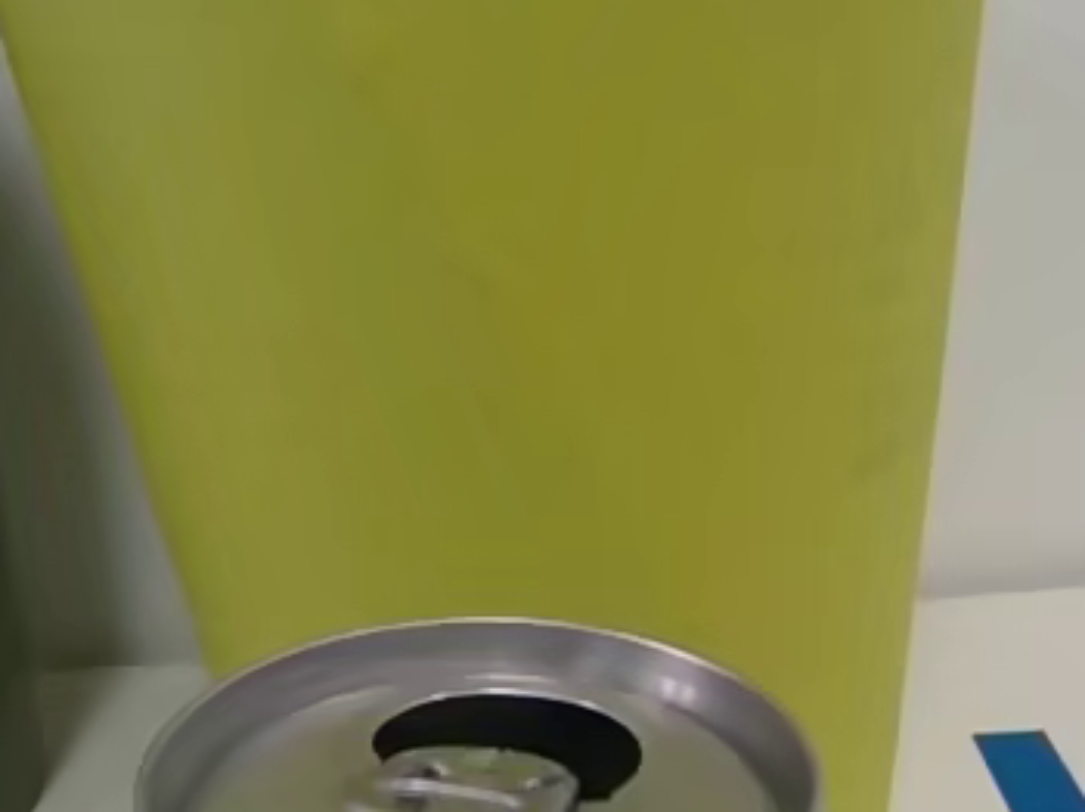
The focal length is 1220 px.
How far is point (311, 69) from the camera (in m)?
0.17
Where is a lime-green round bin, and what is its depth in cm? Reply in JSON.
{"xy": [581, 134], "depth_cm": 17.3}
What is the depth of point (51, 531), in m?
0.40
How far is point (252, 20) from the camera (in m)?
0.17
